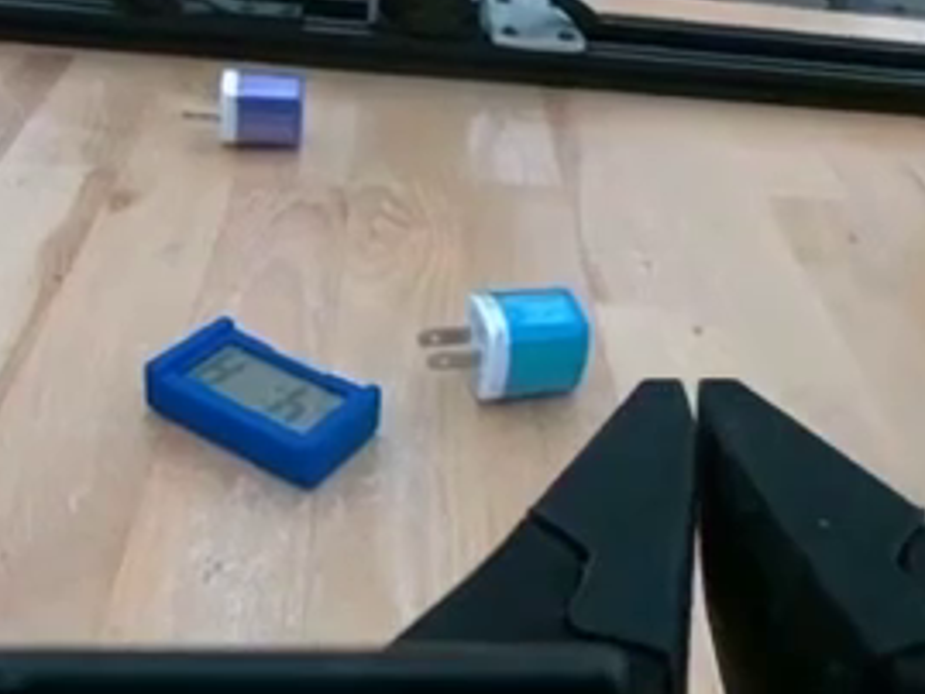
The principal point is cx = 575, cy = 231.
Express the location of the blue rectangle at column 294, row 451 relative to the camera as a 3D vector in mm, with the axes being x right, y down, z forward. (-79, 60, 310)
